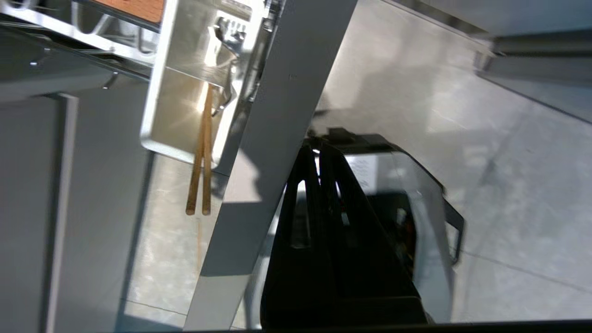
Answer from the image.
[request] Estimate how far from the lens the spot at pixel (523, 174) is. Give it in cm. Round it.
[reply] About 95 centimeters.
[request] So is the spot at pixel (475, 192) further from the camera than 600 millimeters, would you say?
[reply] Yes.
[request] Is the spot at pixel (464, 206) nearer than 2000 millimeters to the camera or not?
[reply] Yes.
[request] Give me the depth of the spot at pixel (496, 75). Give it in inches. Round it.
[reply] About 30 inches.
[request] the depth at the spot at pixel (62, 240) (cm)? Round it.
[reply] About 50 centimeters.
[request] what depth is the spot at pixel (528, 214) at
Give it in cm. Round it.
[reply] About 100 centimeters.
